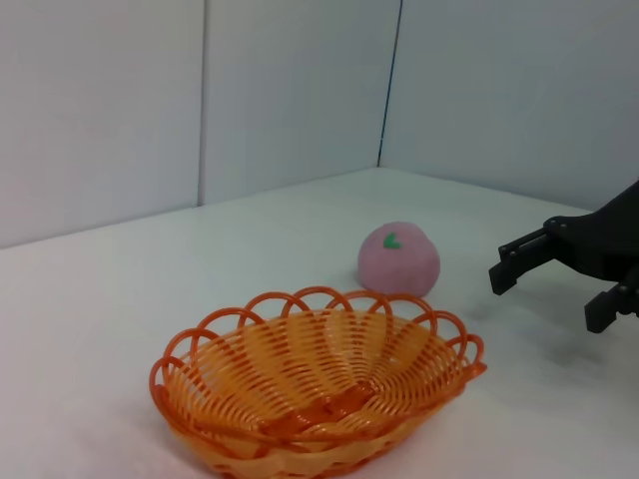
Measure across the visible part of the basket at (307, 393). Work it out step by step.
Actual size ~ 15.7 cm
Opposite edges: (155, 403), (482, 362)
Size in pixels = sqrt((482 - 155)**2 + (403 - 362)**2) = 330 px
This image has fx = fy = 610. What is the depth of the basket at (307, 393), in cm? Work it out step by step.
Distance = focal length * actual size / size in pixels = 610 * 15.7 / 330 = 29.0 cm
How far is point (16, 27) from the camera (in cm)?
43.6
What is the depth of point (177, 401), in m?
0.269
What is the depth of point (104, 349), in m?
0.350
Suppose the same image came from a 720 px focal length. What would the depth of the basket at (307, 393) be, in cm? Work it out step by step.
Distance = focal length * actual size / size in pixels = 720 * 15.7 / 330 = 34.3 cm
